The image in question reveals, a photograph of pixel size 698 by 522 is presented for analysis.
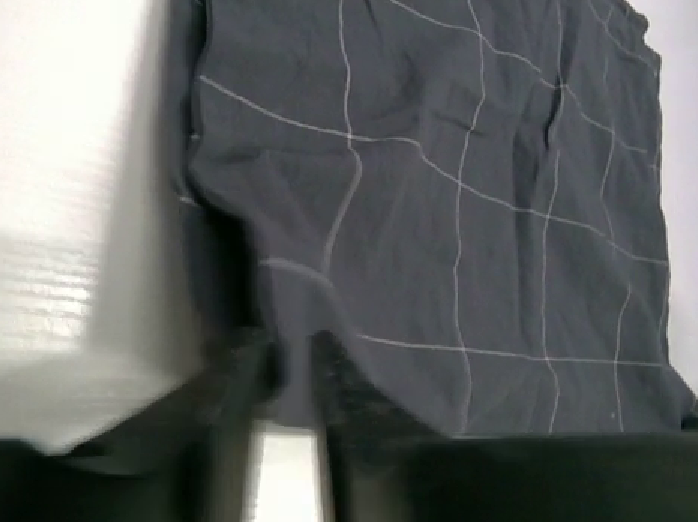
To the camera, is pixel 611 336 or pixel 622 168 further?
pixel 622 168

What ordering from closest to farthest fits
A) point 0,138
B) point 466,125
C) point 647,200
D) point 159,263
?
1. point 0,138
2. point 159,263
3. point 466,125
4. point 647,200

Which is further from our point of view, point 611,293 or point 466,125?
point 611,293

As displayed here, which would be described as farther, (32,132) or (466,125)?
(466,125)

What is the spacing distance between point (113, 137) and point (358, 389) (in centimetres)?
13.1

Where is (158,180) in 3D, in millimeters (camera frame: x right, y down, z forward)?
(-64, -27, 194)

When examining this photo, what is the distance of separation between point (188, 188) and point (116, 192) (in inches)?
0.93

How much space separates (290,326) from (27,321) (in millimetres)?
85

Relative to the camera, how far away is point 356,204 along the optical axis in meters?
0.252

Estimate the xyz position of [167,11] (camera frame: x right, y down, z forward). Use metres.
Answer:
(-0.065, -0.089, 0.205)

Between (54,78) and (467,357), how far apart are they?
22.2 centimetres

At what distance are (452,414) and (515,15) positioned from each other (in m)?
0.249

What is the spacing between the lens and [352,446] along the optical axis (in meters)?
0.074

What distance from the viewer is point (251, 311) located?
0.204m

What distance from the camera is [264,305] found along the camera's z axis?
0.198 metres

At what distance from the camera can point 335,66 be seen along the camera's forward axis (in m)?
0.255

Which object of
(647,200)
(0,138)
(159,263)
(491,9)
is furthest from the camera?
(647,200)

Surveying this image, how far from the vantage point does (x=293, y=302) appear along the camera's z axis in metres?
0.209

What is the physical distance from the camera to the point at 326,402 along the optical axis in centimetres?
9.5

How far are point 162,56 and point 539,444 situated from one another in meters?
0.200

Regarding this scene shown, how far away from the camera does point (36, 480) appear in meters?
0.035

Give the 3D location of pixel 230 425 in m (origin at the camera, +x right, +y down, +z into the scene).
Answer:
(-0.019, 0.026, 0.092)

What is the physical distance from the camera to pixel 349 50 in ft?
0.864
